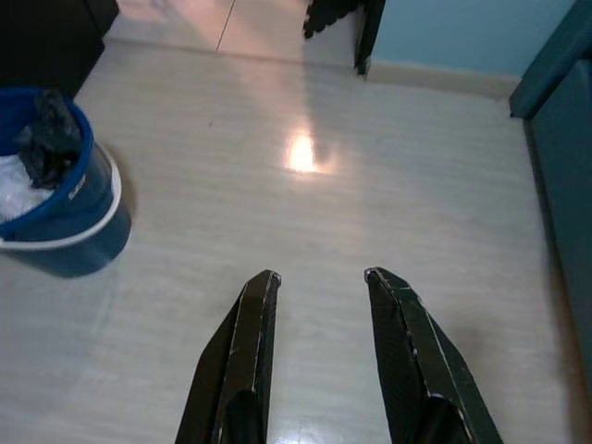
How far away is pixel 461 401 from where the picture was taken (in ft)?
0.21

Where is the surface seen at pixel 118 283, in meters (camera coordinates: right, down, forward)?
(-0.375, 0.119, 0.794)

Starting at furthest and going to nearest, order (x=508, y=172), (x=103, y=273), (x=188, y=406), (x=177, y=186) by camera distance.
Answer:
(x=508, y=172) > (x=177, y=186) > (x=103, y=273) > (x=188, y=406)

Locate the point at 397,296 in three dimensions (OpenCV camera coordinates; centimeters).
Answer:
(2.2, 1.6, 8.7)

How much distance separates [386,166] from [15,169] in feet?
2.65

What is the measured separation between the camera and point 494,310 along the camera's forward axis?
82.7 cm

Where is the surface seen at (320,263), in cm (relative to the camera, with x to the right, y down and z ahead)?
(4.7, 8.1, 83.6)

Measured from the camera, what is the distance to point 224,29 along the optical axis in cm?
115.0

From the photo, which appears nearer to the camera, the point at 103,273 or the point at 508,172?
the point at 103,273

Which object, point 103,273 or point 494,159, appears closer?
point 103,273

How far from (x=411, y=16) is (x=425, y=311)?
1.01m

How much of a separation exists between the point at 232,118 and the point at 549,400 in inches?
37.59

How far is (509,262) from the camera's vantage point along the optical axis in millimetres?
874

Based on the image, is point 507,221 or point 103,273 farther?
point 507,221

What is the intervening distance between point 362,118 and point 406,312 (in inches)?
39.65

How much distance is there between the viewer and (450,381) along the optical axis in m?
0.07

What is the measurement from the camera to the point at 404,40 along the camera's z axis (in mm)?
969

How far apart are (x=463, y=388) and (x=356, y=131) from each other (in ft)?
3.24

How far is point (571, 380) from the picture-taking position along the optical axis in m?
0.79

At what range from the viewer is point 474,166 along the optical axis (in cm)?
98.5

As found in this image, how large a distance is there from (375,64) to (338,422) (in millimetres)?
888

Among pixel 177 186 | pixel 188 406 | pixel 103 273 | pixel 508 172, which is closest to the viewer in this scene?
pixel 188 406

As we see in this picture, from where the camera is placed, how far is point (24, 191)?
0.73 m
